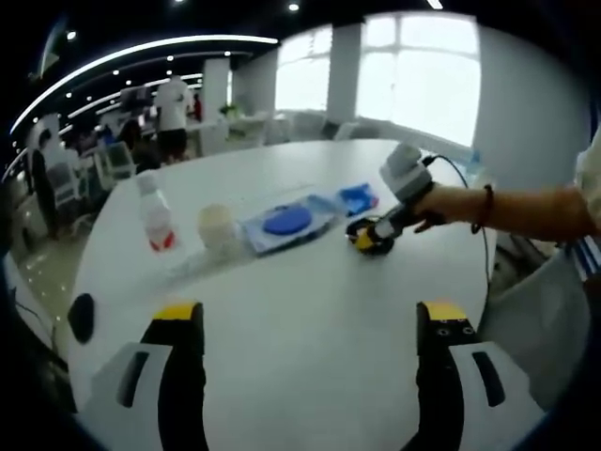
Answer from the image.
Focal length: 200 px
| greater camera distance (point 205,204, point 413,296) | point 205,204 |
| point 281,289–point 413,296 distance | 208 millimeters |
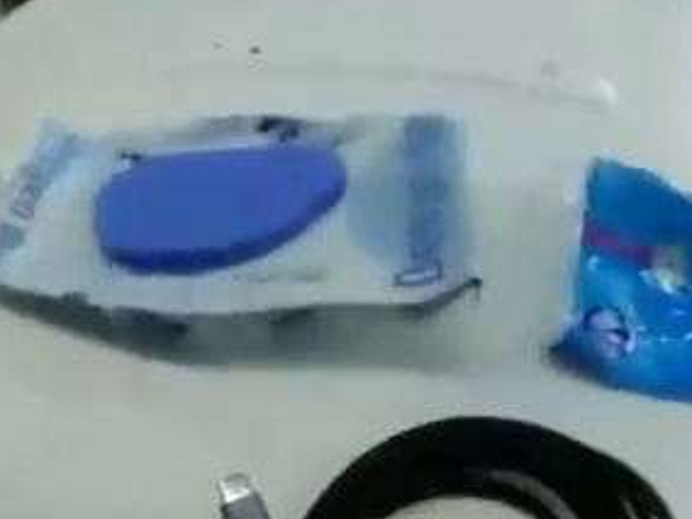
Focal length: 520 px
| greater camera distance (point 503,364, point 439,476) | point 503,364 |
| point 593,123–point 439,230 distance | 170 millimeters |
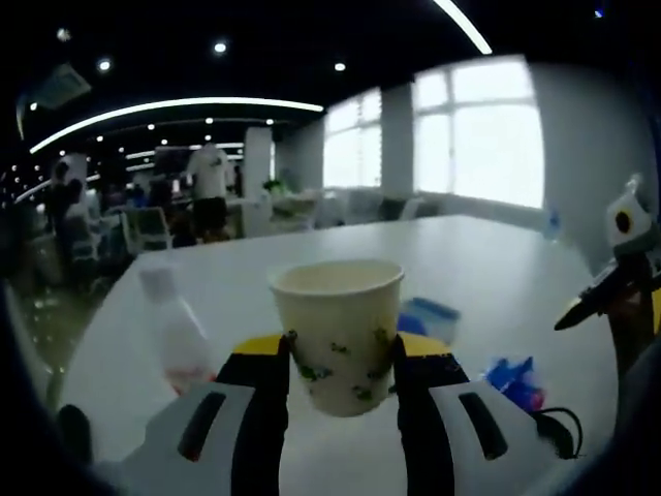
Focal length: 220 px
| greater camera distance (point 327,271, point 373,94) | point 373,94 |
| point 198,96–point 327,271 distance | 4459 millimeters |
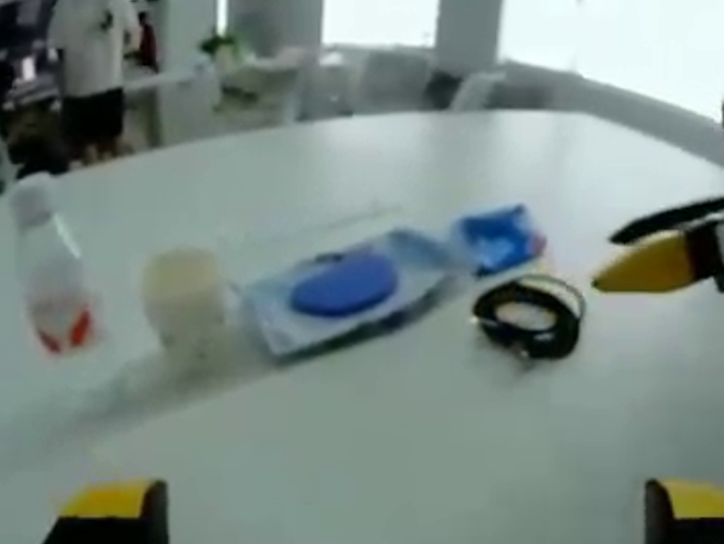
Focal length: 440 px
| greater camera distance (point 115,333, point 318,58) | point 318,58 |
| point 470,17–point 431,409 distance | 3120 millimeters |
